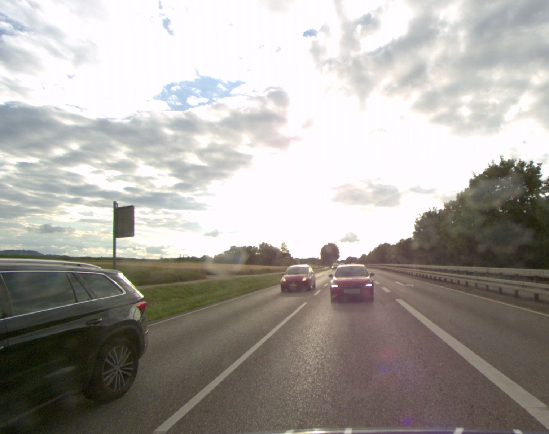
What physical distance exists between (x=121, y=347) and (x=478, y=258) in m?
48.7

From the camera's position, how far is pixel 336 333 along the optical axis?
7.22 m

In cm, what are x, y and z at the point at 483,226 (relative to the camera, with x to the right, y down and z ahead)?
(2412, 83, 3385)

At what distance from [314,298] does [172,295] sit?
8.43 m

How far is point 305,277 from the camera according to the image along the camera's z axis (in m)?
18.2

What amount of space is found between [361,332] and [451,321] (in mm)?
2774

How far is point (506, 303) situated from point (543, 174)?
33062mm

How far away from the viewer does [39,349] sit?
3405 mm

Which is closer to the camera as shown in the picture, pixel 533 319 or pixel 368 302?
pixel 533 319

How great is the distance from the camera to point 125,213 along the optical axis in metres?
12.0

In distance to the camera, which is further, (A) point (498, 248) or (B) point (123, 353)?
(A) point (498, 248)

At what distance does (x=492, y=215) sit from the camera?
110ft

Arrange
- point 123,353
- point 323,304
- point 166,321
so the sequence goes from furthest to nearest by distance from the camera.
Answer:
point 323,304 → point 166,321 → point 123,353

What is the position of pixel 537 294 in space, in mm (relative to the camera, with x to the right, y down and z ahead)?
(7910, 2230, 8220)

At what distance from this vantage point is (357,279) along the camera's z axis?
12.4m

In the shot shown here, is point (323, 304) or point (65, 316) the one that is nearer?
point (65, 316)

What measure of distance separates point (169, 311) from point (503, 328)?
1054 cm

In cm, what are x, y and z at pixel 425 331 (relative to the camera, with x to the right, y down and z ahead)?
(343, 259, 668)

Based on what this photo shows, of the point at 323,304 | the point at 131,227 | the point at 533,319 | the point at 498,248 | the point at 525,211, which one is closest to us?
the point at 533,319

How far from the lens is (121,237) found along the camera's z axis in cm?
1203

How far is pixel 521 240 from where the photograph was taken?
95.5ft

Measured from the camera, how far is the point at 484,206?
111 ft

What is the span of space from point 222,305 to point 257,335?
6.76 m
